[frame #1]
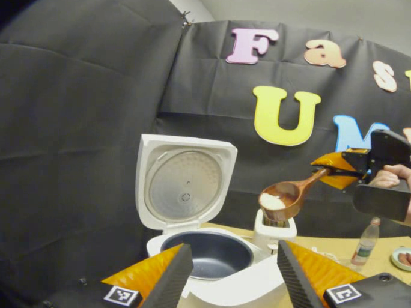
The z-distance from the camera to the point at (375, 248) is 50.8 centimetres.
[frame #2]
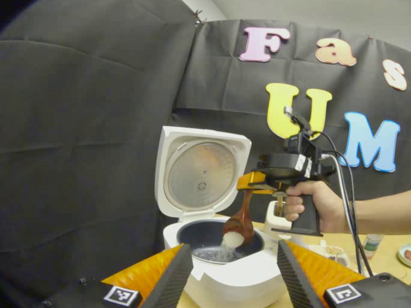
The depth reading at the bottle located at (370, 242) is 39.3 centimetres.
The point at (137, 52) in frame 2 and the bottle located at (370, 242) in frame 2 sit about 132.9 centimetres from each other.
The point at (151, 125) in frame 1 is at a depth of 101.1 centimetres.
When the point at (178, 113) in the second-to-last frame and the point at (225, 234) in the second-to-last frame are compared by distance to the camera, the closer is the point at (225, 234) in the second-to-last frame.
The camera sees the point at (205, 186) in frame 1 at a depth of 49.4 centimetres.
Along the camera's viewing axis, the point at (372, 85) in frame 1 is 72.6 centimetres out.
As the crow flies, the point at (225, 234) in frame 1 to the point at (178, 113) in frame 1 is 78.7 centimetres.
